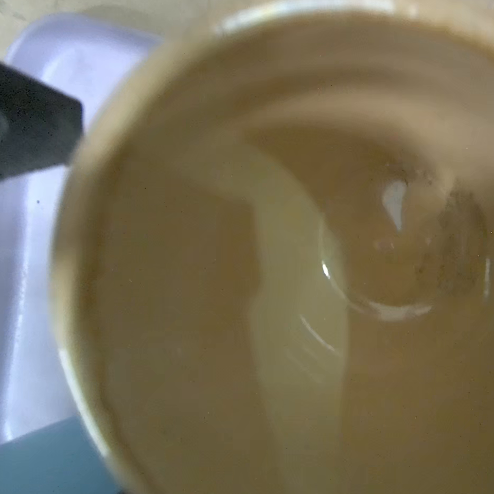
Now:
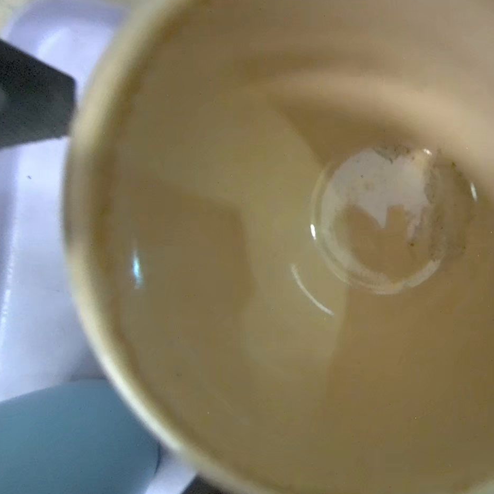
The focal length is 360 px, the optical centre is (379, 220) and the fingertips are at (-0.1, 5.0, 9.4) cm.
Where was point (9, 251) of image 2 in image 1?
[21, 275]
